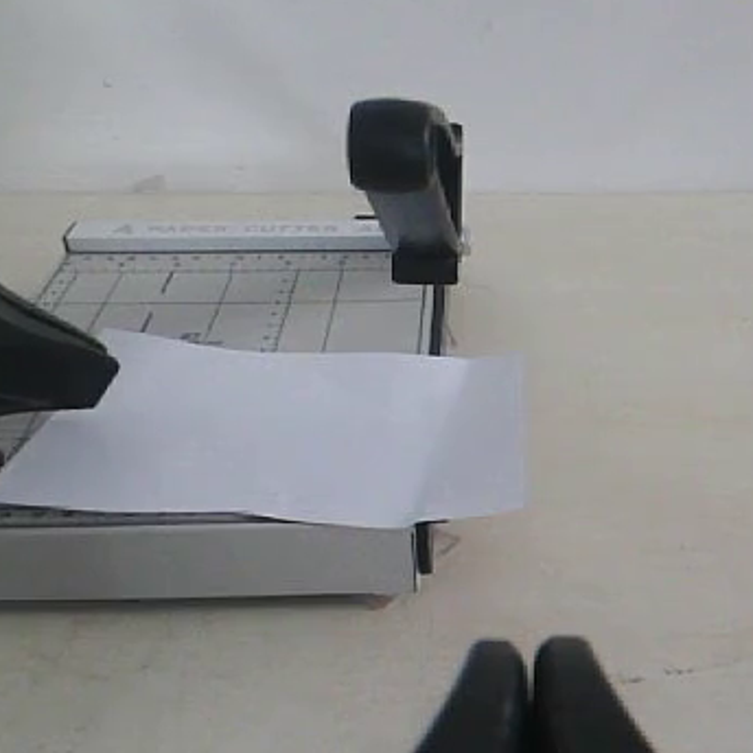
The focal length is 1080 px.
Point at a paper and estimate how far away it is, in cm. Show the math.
Position in the image: (314, 438)
Opposite edges: (51, 418), (521, 445)
Apparent size = sqrt((521 - 51)^2 + (445 - 418)^2) = 471 px
Real size ≈ 17.7 cm
Depth = focal length * real size / apparent size = 1080 * 17.7 / 471 = 40.6 cm
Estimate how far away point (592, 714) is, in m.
0.098
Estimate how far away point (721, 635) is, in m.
0.371
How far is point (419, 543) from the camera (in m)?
0.369
